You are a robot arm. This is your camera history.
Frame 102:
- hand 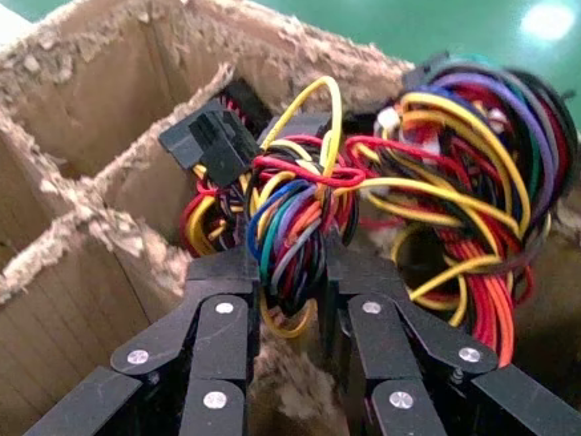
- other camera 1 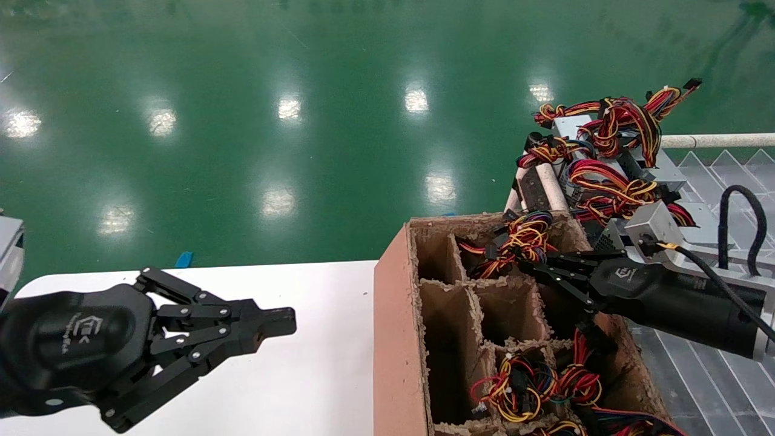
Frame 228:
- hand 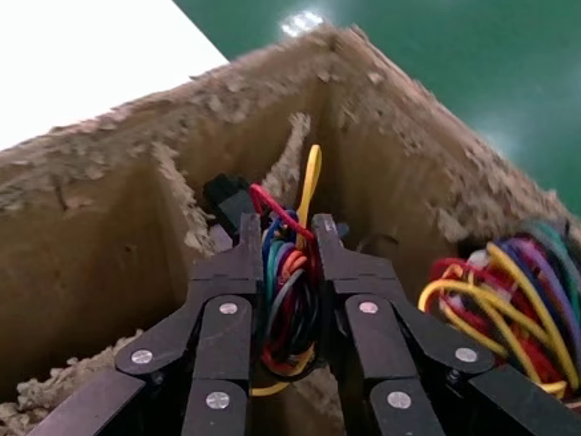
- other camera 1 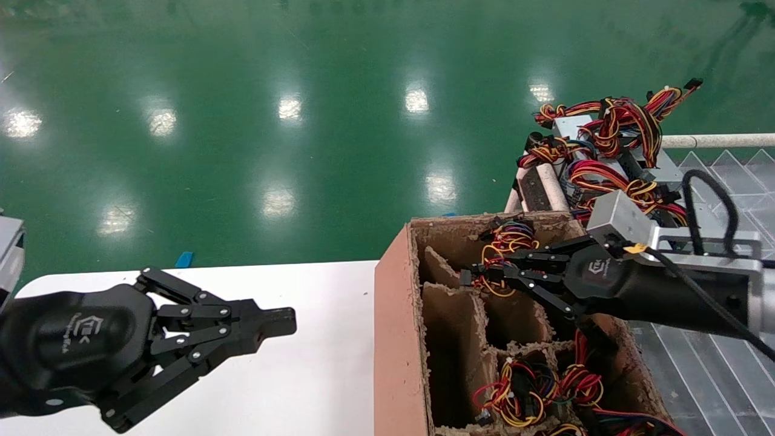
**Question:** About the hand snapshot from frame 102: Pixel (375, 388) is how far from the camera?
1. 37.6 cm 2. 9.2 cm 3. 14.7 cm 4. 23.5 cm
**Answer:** 2. 9.2 cm

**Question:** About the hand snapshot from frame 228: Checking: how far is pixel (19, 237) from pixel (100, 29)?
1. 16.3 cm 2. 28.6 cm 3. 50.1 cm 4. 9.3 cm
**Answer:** 3. 50.1 cm

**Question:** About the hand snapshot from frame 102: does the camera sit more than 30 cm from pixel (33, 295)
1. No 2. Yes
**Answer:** 1. No

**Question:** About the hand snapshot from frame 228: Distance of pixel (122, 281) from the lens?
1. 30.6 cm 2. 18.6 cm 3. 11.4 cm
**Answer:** 1. 30.6 cm

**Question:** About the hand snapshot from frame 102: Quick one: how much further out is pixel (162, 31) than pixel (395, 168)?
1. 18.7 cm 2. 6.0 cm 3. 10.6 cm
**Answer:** 3. 10.6 cm

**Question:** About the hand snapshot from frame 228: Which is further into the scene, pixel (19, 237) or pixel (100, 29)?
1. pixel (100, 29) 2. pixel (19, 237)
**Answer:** 1. pixel (100, 29)

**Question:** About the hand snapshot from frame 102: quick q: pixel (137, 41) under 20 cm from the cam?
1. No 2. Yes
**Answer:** 1. No

